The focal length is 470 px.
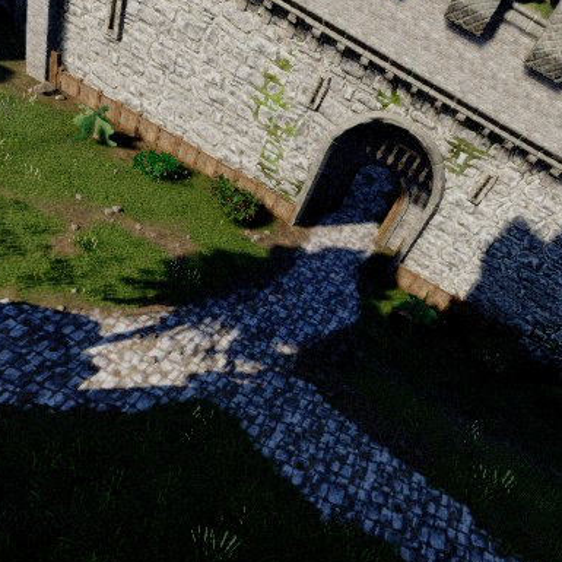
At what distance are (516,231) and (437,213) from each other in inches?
127

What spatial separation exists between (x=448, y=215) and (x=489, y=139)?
3427 millimetres

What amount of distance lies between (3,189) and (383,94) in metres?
13.5

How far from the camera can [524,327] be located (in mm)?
19559

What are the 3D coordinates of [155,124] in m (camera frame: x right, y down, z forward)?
(-5.34, -6.95, 21.63)

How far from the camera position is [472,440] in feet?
49.0

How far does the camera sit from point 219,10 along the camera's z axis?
706 inches

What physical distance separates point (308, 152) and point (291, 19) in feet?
16.2

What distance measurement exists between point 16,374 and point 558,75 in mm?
17624

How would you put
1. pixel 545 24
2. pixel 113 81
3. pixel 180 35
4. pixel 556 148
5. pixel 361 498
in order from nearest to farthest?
1. pixel 361 498
2. pixel 545 24
3. pixel 556 148
4. pixel 180 35
5. pixel 113 81

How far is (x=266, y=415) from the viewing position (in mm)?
13933

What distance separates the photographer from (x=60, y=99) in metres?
22.0

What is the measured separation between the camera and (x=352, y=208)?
24574 mm

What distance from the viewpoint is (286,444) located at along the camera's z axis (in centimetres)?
1328

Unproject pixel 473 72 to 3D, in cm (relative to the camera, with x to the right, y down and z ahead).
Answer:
(657, -711, 1481)

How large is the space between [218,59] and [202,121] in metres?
2.80

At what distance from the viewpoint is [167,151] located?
2207 centimetres

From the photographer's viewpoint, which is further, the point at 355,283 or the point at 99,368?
the point at 355,283

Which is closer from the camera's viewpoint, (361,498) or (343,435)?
(361,498)

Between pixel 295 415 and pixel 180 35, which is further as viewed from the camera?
pixel 180 35

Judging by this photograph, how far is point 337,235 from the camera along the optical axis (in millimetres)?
22211

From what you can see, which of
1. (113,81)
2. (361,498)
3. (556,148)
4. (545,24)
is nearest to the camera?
(361,498)

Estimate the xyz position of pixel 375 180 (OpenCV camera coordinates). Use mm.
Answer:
(5811, -6067, 27259)
